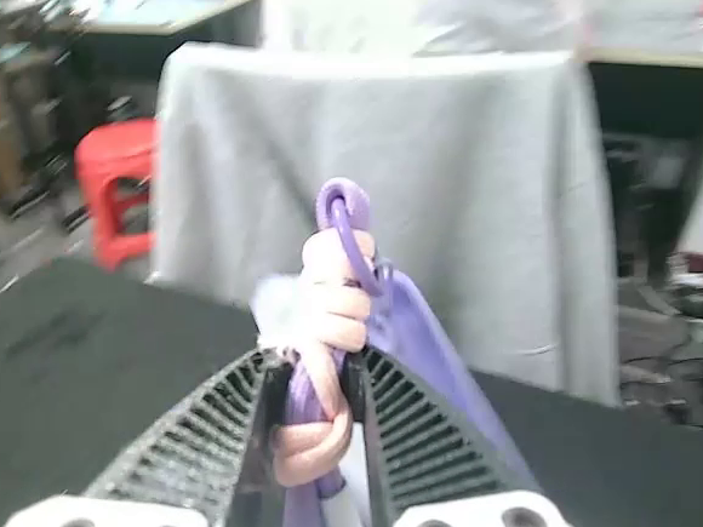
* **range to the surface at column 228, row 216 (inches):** 29
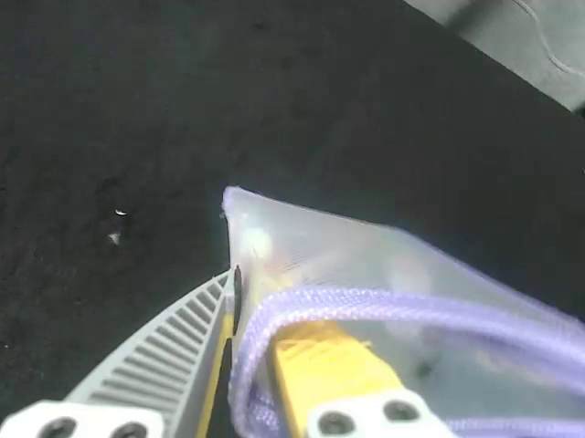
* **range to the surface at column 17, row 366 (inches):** 10
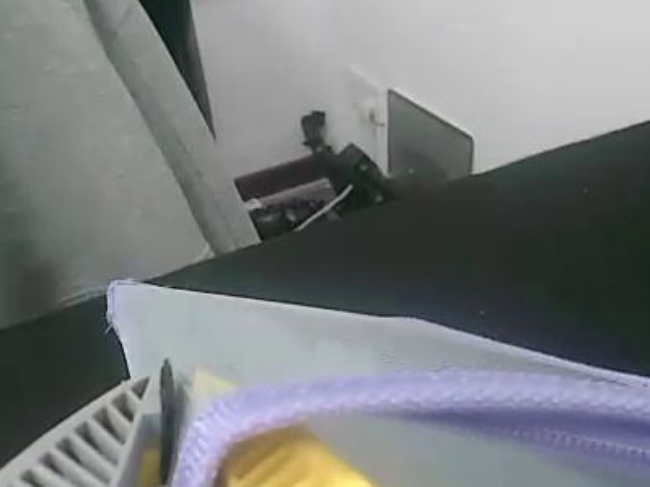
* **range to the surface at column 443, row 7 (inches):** 49
